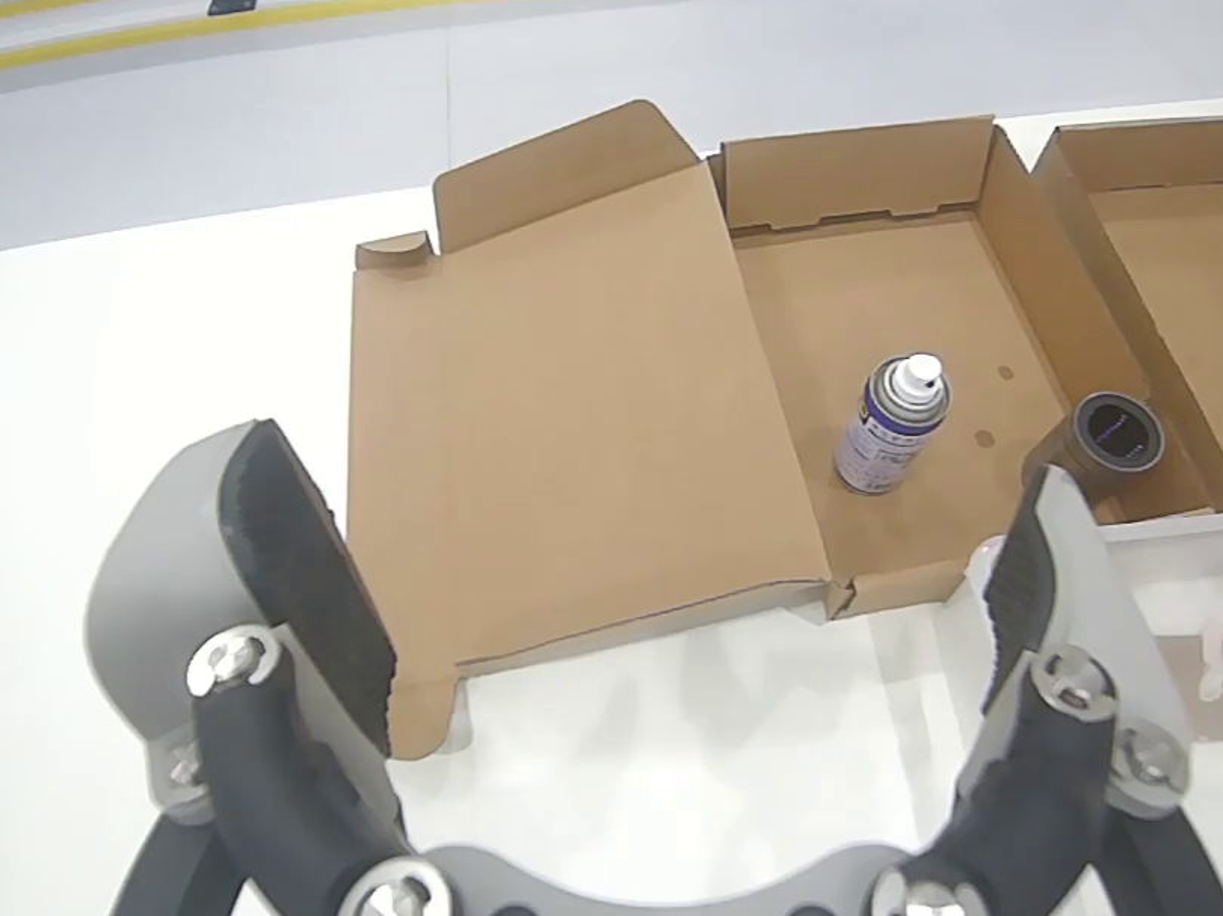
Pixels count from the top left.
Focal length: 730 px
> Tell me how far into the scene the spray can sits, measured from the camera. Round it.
0.38 meters
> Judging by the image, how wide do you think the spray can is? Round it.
0.04 meters
